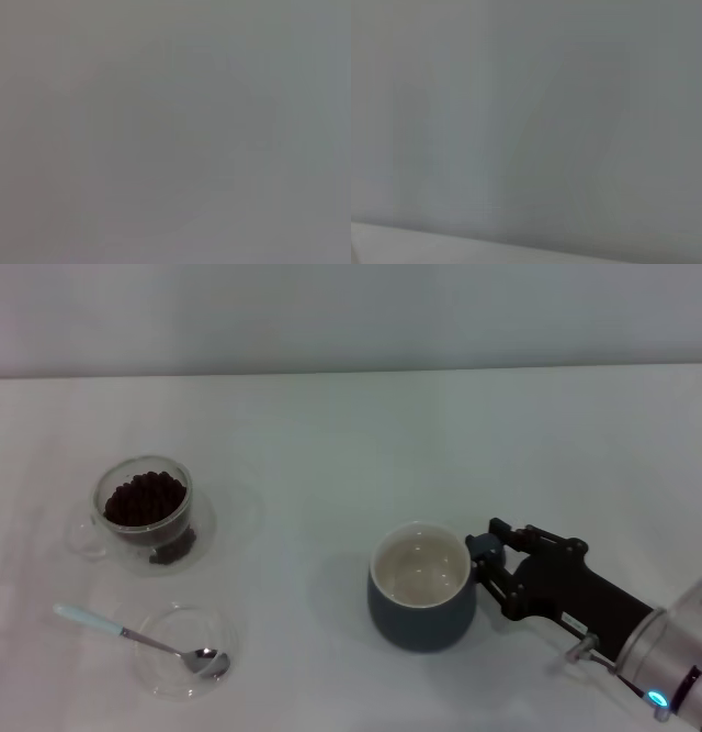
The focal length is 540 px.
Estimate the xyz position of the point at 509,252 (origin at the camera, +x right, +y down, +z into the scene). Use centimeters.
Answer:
(-1.7, 12.2, 53.9)

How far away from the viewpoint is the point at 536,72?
51.5cm

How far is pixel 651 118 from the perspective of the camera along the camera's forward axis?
0.466 metres

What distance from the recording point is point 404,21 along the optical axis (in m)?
0.581

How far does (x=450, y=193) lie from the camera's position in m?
0.600

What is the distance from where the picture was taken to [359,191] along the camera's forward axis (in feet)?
2.198

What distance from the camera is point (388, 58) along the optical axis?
603 mm

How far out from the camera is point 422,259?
0.545m

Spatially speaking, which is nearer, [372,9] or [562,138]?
[562,138]

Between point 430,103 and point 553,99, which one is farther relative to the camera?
point 430,103

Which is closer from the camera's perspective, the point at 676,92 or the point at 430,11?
the point at 676,92

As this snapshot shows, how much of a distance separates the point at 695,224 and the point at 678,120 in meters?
0.091

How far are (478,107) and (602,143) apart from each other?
139 millimetres

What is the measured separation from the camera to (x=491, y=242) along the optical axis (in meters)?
0.568

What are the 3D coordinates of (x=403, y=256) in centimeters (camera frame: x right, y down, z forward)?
(-13.0, 13.1, 55.9)

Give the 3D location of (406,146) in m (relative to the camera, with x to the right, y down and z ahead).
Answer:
(-0.138, 0.017, 0.618)

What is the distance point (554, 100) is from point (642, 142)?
92mm

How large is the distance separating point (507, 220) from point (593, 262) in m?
0.113

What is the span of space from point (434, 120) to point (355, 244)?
0.171m

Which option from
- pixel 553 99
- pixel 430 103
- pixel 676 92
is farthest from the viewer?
pixel 430 103

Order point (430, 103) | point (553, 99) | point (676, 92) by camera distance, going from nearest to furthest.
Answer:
point (676, 92) < point (553, 99) < point (430, 103)

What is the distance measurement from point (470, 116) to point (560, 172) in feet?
0.374

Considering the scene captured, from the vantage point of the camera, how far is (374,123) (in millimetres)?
634
